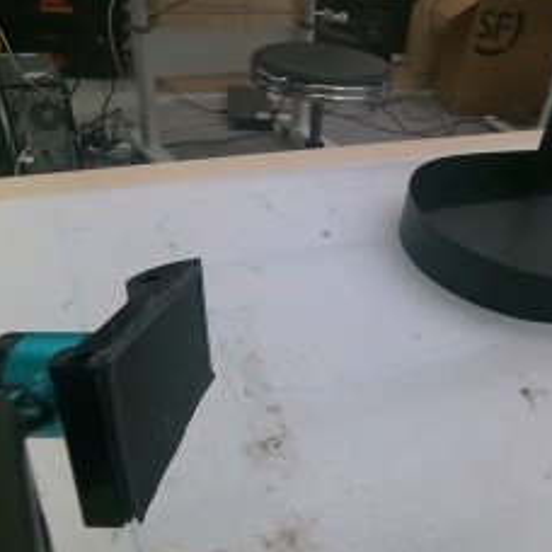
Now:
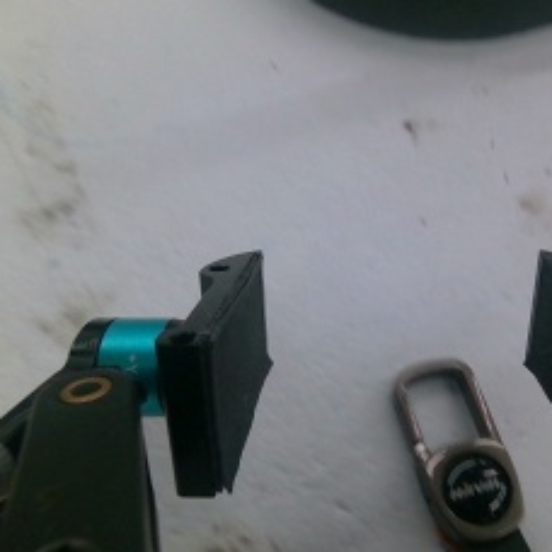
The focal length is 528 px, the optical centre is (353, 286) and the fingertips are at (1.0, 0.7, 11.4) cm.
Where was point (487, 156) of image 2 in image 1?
out of view
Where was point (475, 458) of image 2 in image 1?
out of view
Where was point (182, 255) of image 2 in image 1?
[364, 489]
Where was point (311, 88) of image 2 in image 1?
[446, 355]
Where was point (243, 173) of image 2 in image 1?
[403, 422]
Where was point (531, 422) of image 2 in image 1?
out of view
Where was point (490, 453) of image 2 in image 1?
out of view
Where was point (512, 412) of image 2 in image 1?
out of view
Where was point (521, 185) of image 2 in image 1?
out of view
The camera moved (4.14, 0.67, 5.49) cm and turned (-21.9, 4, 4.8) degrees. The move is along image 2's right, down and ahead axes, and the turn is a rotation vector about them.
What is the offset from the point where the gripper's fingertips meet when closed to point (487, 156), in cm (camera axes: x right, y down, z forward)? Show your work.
Same point in image 1: out of view, so can't triangulate
Depth by eye ≈ 18.8 cm
Right of the camera = (x - centre x) * depth / focal length = (487 - 353) * 18.8 / 528 = 4.8 cm
Down from the camera = (y - centre y) * depth / focal length = (156 - 286) * 18.8 / 528 = -4.6 cm
From the fingertips = (right, down, depth) - fingertips = (4.8, -4.6, 18.8) - (1.0, 0.7, 11.4) = (3.8, -5.3, 7.4) cm
Is that point where the fingertips would close? no
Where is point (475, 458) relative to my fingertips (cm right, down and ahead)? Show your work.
Same point in image 1: out of view, so can't triangulate
Depth by eye ≈ 12.2 cm
Right of the camera = (x - centre x) * depth / focal length = (475 - 353) * 12.2 / 528 = 2.8 cm
Down from the camera = (y - centre y) * depth / focal length = (458 - 286) * 12.2 / 528 = 4.0 cm
From the fingertips = (right, down, depth) - fingertips = (2.8, 4.0, 12.2) - (1.0, 0.7, 11.4) = (1.8, 3.3, 0.8) cm
Is that point where the fingertips would close? no
